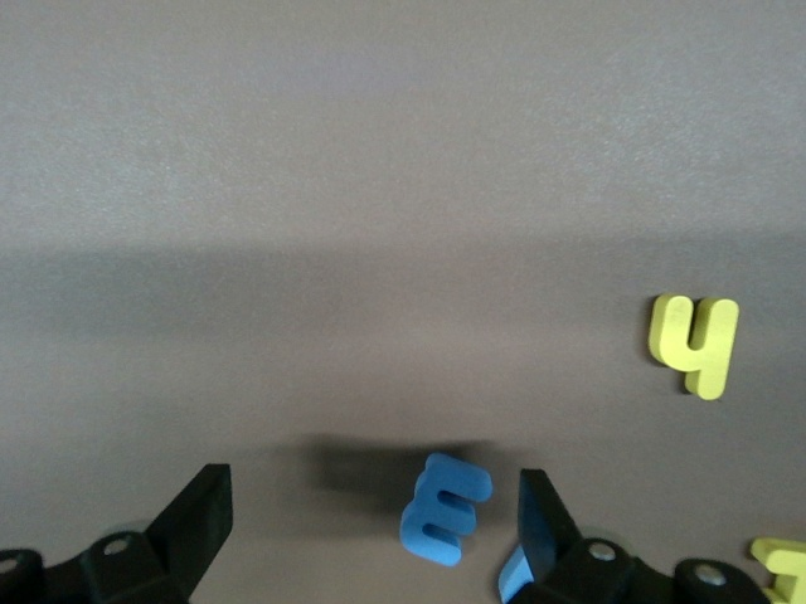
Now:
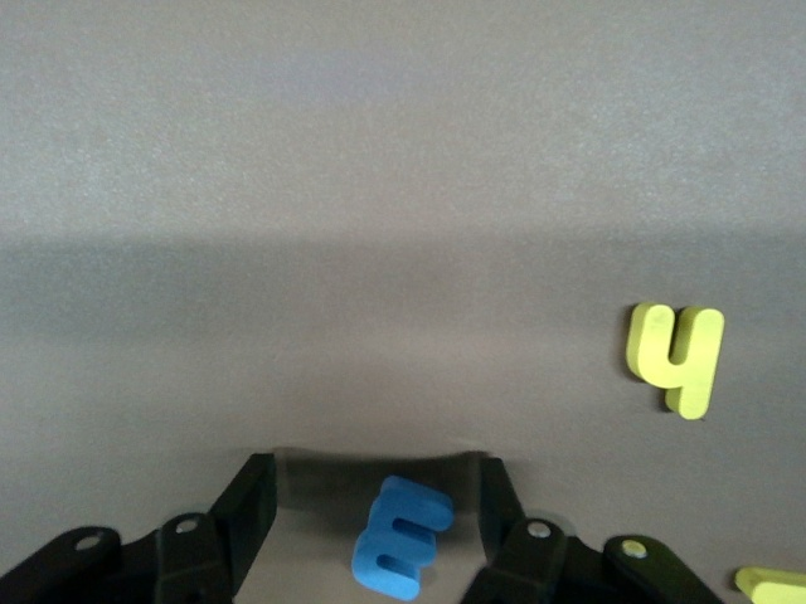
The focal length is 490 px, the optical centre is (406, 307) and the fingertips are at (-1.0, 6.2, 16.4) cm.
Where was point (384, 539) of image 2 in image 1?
[429, 509]
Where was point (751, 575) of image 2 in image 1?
[766, 544]
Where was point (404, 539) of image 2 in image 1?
[447, 510]
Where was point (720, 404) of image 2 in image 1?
[736, 386]
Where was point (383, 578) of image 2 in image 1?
[428, 544]
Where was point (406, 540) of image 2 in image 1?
[449, 510]
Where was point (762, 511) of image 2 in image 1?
[776, 485]
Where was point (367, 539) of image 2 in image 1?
[413, 509]
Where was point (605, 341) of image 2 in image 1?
[629, 329]
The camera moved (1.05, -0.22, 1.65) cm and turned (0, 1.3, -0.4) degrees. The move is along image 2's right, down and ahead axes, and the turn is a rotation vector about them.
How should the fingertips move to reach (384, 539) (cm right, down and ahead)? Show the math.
Same point in image 1: (429, 509)
Lens distortion: small
Corrected for the turn = (429, 509) rotated by (0, -1.3, 0.4) degrees = (416, 509)
Shift in x = 416 - 384 = 32 px
Pixels from centre = 416 - 406 = 10 px
Depth = (focal length * move right - pixels from centre * move ahead) / shift = (490 * 1.05 - 10 * 1.65) / 32 = (514.5 - 16.5) / 32 = 498 / 32 = 15.6 cm
Right of the camera = (x - centre x) * depth / focal length = (384 - 406) * 15.6 / 490 = -0.7 cm
Down from the camera = (y - centre y) * depth / focal length = (539 - 307) * 15.6 / 490 = 7.4 cm
From the fingertips = (right, down, depth) - fingertips = (-0.7, 7.4, 15.6) - (-1.0, 6.2, 16.4) = (0.3, 1.2, -0.8) cm
Would closing now pinch that exact spot? maybe
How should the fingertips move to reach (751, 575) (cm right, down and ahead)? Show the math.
Same point in image 1: (766, 544)
Lens distortion: small
Corrected for the turn = (766, 544) rotated by (0, -1.3, 0.4) degrees = (748, 543)
Shift in y = 543 - 575 = -32 px
Pixels from centre = 543 - 307 = 236 px
Depth = (focal length * move down - pixels from centre * move ahead) / shift = (490 * (-0.22) - 236 * 1.65) / (-32) = (-107.8 - 389.4) / (-32) = -497.2 / (-32) = 15.5 cm
Right of the camera: about 11.0 cm
Down from the camera: about 8.6 cm
From the fingertips = (right, down, depth) - fingertips = (11.0, 8.6, 15.5) - (-1.0, 6.2, 16.4) = (12.0, 2.4, -0.9) cm
Would closing now pinch that exact spot? no
